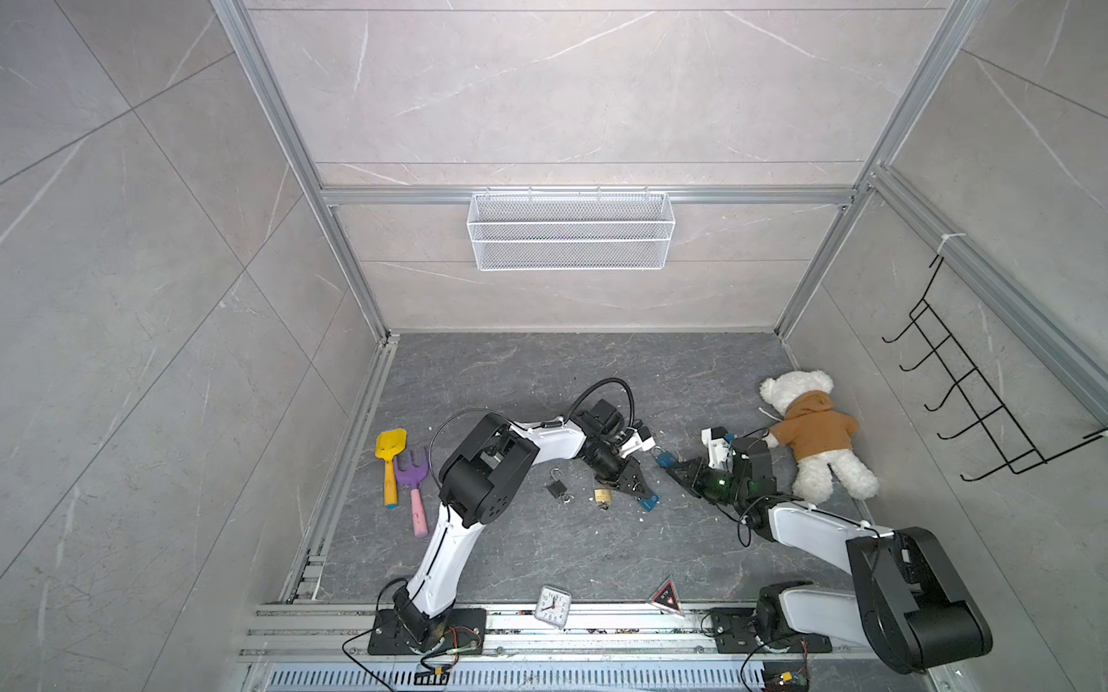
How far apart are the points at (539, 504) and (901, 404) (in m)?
0.776
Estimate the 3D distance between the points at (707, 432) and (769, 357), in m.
0.446
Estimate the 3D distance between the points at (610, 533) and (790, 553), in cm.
36.0
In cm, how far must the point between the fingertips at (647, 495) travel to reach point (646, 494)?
1.3
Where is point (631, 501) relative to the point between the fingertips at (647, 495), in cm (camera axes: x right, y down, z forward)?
-2.9, 1.9, 2.2
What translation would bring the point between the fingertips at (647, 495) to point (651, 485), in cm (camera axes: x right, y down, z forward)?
1.7, -0.9, 4.3
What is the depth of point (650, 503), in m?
0.882
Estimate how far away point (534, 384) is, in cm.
110.9
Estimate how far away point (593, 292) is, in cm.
116.5
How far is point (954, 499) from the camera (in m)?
0.736
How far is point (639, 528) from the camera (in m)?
0.873
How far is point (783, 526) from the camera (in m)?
0.623
